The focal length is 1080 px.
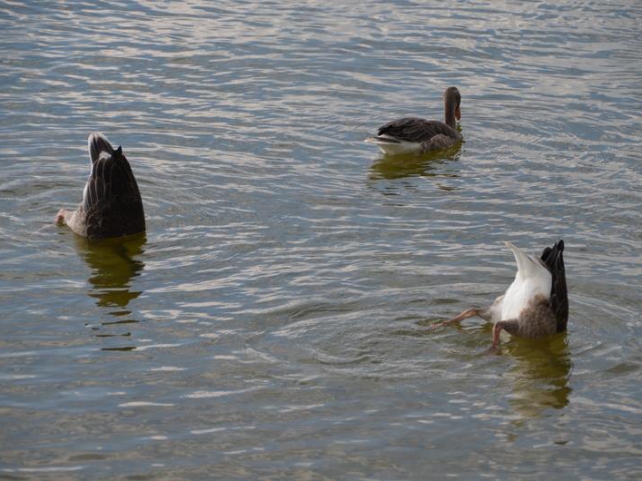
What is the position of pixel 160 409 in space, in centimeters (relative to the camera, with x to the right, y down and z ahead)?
(-119, 125, 800)

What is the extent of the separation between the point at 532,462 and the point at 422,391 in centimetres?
118

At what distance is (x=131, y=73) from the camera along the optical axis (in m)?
18.1

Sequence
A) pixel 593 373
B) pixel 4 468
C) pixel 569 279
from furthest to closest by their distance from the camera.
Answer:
1. pixel 569 279
2. pixel 593 373
3. pixel 4 468

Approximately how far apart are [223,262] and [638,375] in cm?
425

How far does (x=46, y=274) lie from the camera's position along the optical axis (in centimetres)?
1063

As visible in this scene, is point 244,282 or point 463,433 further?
point 244,282

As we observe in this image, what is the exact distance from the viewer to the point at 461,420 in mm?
8022

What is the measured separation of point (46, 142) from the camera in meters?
14.8

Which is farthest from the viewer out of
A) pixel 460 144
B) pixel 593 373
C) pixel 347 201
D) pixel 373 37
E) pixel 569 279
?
pixel 373 37

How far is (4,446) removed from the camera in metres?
7.46

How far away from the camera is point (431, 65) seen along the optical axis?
63.1ft

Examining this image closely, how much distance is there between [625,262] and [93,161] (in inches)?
233

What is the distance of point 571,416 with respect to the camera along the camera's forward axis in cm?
823

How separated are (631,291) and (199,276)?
4.19 meters

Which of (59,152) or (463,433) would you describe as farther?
(59,152)

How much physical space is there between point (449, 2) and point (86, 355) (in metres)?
16.8

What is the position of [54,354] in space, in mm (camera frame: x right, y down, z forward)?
(-2171, 930, 8824)

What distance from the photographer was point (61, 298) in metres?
10.0

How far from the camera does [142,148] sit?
48.0ft

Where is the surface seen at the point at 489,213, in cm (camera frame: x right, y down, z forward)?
(197, -31, 1259)

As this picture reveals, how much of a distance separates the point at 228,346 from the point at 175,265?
2.10 m

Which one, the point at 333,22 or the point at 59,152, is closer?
the point at 59,152
